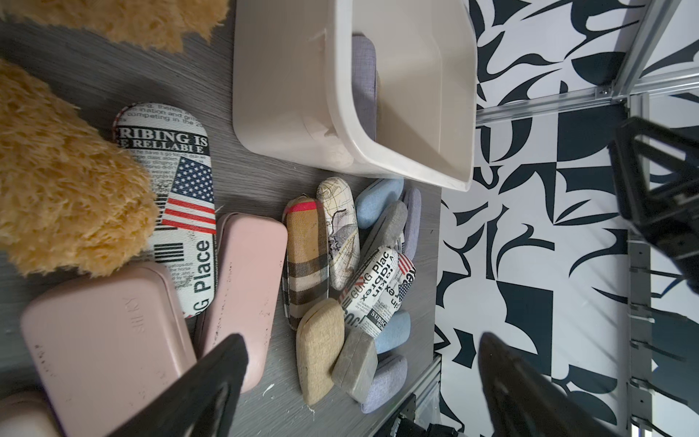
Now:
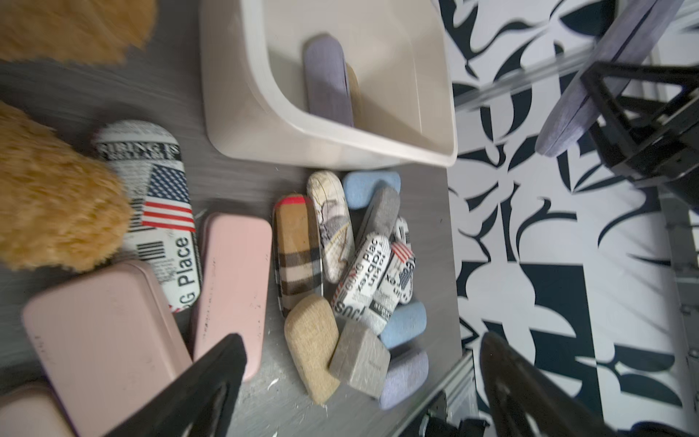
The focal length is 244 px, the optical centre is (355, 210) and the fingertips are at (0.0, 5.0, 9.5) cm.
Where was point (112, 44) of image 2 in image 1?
[177, 31]
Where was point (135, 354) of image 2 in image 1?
[148, 368]
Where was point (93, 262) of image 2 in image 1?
[114, 267]
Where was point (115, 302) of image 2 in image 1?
[132, 312]
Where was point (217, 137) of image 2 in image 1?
[244, 130]
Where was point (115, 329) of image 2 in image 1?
[129, 341]
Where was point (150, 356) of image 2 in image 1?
[164, 370]
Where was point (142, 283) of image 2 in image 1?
[161, 291]
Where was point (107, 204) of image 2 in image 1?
[138, 204]
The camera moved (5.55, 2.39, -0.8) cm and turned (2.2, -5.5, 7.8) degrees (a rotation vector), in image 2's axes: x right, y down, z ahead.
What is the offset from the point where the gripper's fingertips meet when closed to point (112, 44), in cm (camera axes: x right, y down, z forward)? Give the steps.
Same point in image 1: (177, 31)
Lens distortion: small
Without the rotation = (177, 31) rotated by (-2.2, 5.5, -7.8) degrees = (195, 78)
Disparity in x = 195 − 112 = 83 px
Pixels from centre = 195 − 355 = -160 px
Depth = (focal length × move right − pixels from centre × move ahead) / disparity = (244 × 5.55 − (-160) × (-0.8)) / 83 = (1354.2 − 128) / 83 = 1226.2 / 83 = 14.8 cm
Right of the camera ≈ -14.8 cm
Down from the camera ≈ -9.5 cm
From the fingertips = (right, down, depth) − fingertips = (-14.8, -9.5, 14.8) − (0.0, 5.0, 9.5) = (-14.8, -14.5, 5.3) cm
Would the fingertips close on that exact spot? no
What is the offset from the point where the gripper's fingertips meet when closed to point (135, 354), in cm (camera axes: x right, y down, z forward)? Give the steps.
Same point in image 1: (148, 368)
Lens distortion: small
Without the rotation = (148, 368) rotated by (-2.2, 5.5, -7.8) degrees = (203, 394)
Disparity in x = 203 − 135 = 68 px
Pixels from centre = 203 − 355 = -152 px
Depth = (focal length × move right − pixels from centre × move ahead) / disparity = (244 × 5.55 − (-152) × (-0.8)) / 68 = (1354.2 − 121.6) / 68 = 1232.6 / 68 = 18.1 cm
Right of the camera ≈ -16.4 cm
Down from the camera ≈ 10.0 cm
From the fingertips = (right, down, depth) − fingertips = (-16.4, 10.0, 18.1) − (0.0, 5.0, 9.5) = (-16.4, 5.0, 8.6) cm
Would the fingertips close on that exact spot? no
